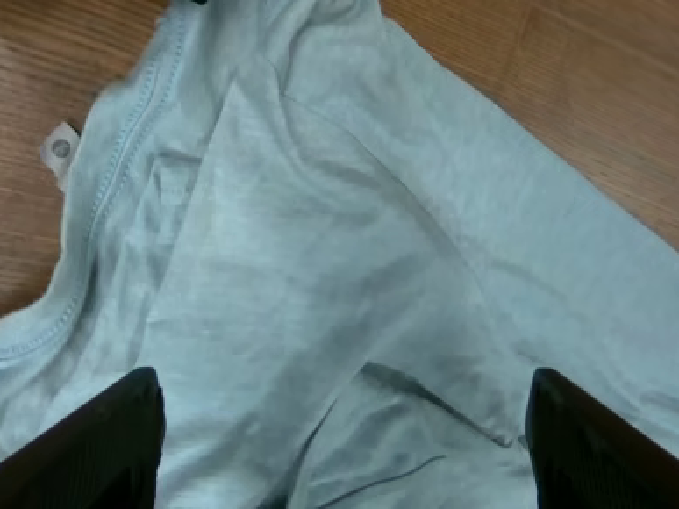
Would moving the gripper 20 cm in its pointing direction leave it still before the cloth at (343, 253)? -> No.
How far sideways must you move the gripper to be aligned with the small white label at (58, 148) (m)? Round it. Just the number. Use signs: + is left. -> 0.10
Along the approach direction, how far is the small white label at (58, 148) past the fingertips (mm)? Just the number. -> 115
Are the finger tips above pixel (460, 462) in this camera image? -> Yes.
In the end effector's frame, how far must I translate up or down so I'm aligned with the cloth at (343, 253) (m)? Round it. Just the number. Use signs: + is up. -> -0.06
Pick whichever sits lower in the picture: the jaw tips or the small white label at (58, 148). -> The jaw tips.
